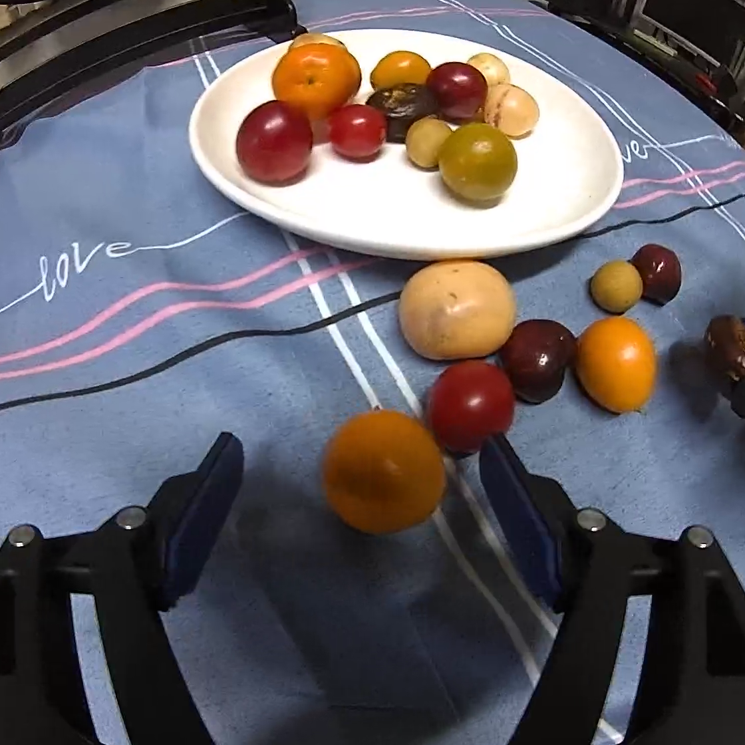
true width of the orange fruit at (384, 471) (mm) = 37
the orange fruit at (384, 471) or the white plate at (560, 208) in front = orange fruit
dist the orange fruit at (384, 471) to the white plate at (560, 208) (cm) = 16.7
